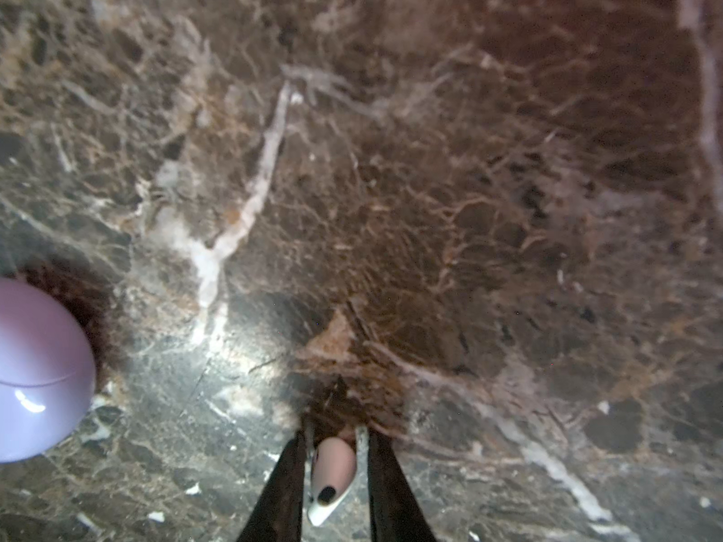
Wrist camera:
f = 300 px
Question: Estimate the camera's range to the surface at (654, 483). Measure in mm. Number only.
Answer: 99

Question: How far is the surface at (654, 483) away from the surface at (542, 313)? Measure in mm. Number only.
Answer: 65

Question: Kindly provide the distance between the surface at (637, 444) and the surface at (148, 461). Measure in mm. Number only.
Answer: 155

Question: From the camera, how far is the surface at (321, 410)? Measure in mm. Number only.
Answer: 92

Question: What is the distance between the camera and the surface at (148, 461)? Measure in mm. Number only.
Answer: 96

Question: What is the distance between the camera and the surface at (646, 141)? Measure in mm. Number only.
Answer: 76

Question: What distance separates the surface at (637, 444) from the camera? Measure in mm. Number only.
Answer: 96

